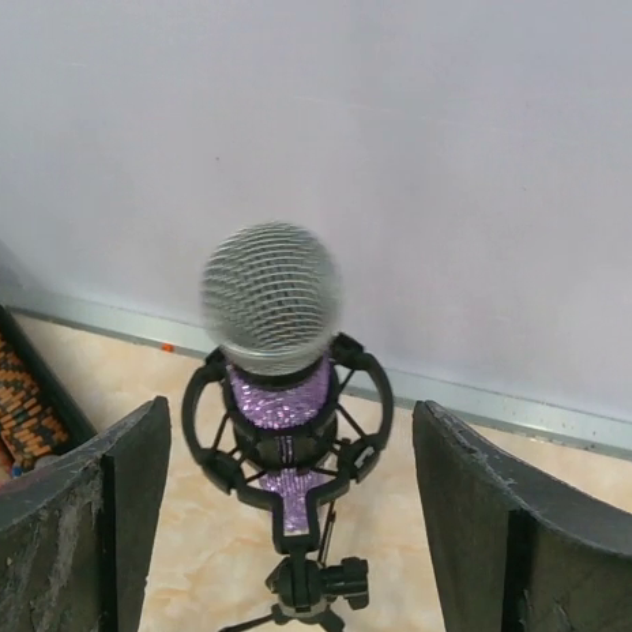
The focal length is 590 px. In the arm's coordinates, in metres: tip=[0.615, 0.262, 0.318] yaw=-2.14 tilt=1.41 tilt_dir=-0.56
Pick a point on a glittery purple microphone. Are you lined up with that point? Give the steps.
Glittery purple microphone: at (281, 395)
Going straight down, the gripper lands at: (307, 514)
Gap right in the image ≈ -0.009 m
Gap up in the image ≈ 0.040 m
Image right, in the arm's axes = (cos(yaw), sin(yaw)) = (cos(-2.14), sin(-2.14)) = (-0.539, -0.842)
Image up, in the arm's axes = (-sin(yaw), cos(yaw)) = (0.842, -0.539)
Move = gap right × image right + gap up × image up = -0.009 × (-0.539, -0.842) + 0.040 × (0.842, -0.539) = (0.039, -0.014) m
Target = tip + move = (0.615, 0.262) + (0.039, -0.014) = (0.654, 0.248) m
Length of the move = √(0.039² + (-0.014)²) = 0.041 m
Lined up (within 0.02 m)? 0.041 ≥ 0.02, so no
